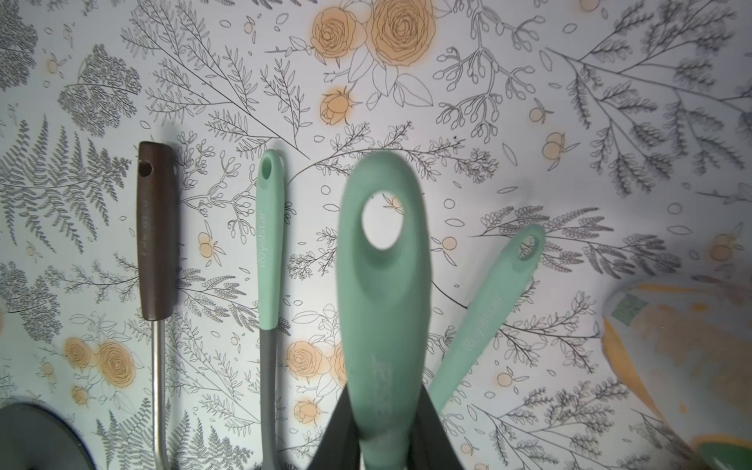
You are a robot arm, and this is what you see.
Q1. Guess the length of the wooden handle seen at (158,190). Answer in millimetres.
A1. close to 117 mm

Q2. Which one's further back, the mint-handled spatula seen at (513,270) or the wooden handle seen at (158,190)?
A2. The wooden handle is further.

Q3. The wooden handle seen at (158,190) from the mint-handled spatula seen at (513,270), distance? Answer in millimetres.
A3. I get 234 mm.

